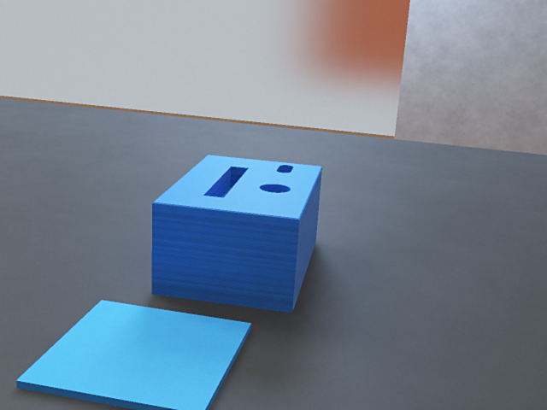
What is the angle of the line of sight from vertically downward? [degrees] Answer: 72
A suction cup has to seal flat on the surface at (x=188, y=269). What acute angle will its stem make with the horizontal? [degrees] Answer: 0
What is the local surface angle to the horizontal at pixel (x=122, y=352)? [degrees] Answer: 0
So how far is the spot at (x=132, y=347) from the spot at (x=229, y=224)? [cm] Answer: 7
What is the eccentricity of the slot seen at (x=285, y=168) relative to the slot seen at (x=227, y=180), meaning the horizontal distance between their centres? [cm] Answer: 4
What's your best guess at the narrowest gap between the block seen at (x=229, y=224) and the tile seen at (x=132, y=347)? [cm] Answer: 2
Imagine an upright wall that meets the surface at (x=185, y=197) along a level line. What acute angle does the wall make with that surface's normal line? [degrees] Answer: 0
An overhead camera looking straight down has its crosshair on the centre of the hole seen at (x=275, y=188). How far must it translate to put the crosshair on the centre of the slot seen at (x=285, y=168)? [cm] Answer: 4
